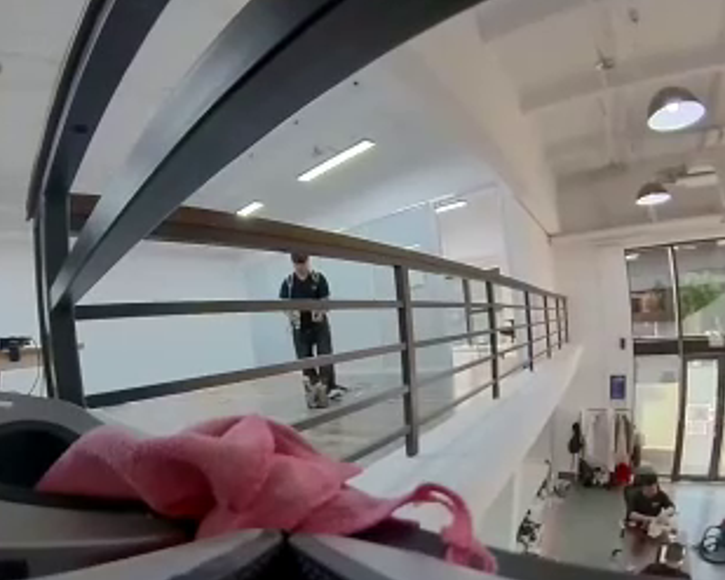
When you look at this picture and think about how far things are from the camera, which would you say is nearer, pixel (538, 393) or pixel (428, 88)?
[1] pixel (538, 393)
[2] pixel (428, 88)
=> [2] pixel (428, 88)
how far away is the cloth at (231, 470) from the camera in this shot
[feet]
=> 0.3 ft
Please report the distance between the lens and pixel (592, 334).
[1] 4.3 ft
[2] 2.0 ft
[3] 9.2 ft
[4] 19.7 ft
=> [4] 19.7 ft
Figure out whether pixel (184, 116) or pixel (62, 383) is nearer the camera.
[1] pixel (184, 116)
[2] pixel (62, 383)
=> [1] pixel (184, 116)
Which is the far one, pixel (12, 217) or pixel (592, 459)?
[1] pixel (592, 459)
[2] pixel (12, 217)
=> [1] pixel (592, 459)
